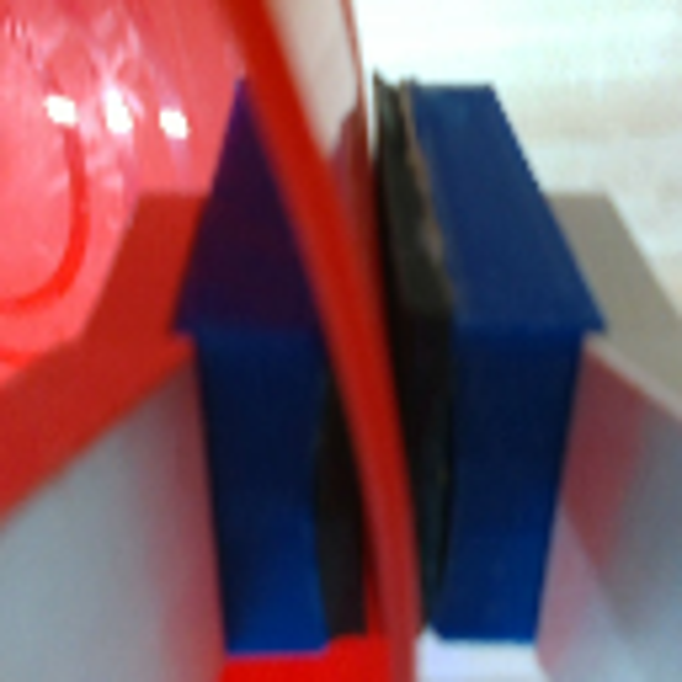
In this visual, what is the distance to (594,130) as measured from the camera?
0.19m

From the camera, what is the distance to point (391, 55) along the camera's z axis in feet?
0.59

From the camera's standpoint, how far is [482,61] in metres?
0.18

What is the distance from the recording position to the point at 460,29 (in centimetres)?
17.7

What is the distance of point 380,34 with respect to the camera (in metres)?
0.18

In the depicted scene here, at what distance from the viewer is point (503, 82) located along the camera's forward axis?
184 mm

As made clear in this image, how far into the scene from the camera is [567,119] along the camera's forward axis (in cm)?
18.9

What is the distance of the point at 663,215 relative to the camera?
203mm
